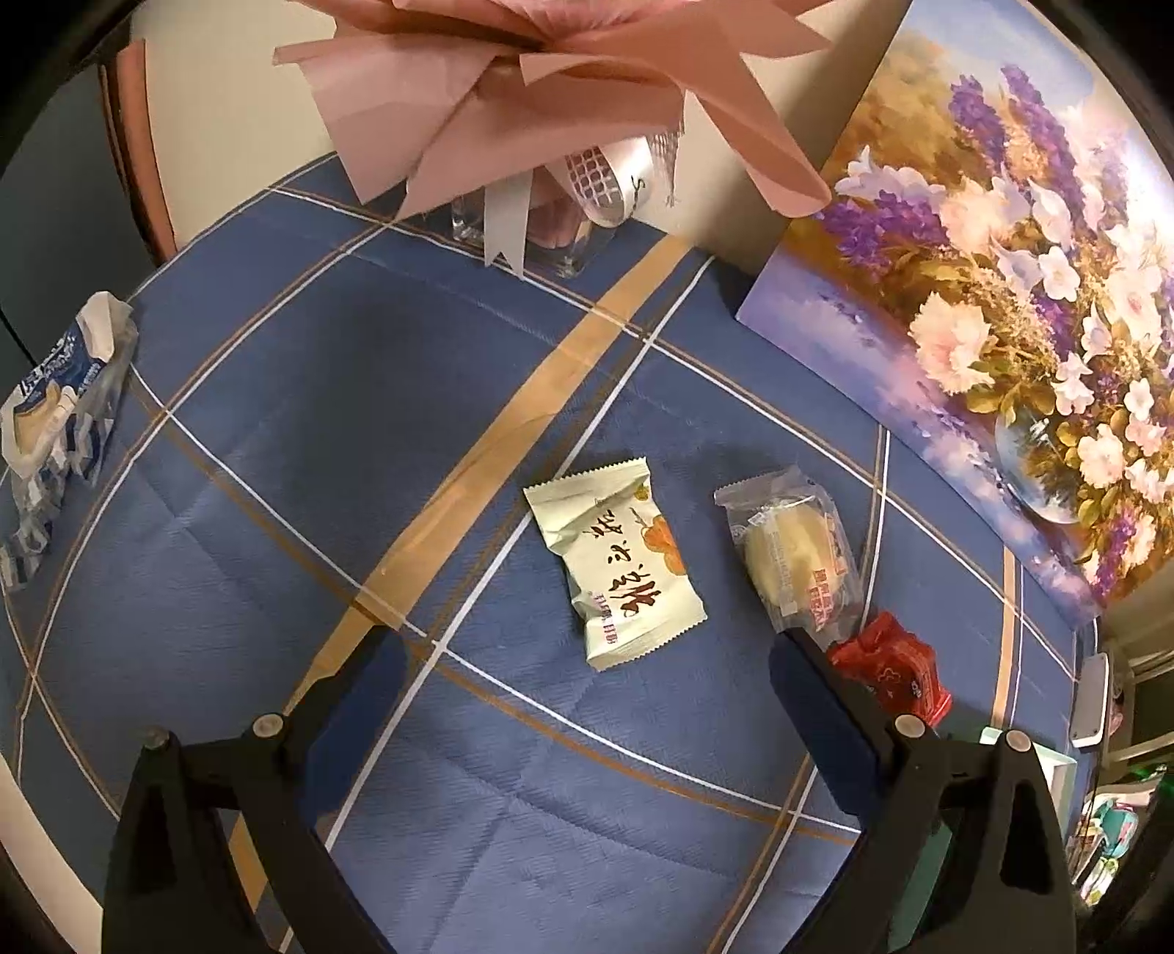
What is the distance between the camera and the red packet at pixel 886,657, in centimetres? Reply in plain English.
The z-distance from the camera to the red packet at pixel 886,657 is 18.5cm.
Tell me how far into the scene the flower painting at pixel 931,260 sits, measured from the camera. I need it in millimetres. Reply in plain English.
The depth of the flower painting at pixel 931,260 is 207mm.
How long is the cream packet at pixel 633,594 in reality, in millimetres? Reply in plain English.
The object referred to as the cream packet at pixel 633,594 is roughly 89mm long.
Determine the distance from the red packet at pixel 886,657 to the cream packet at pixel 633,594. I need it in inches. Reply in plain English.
The red packet at pixel 886,657 and the cream packet at pixel 633,594 sit about 5.5in from each other.
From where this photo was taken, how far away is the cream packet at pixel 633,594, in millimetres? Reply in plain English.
The cream packet at pixel 633,594 is at a depth of 192mm.
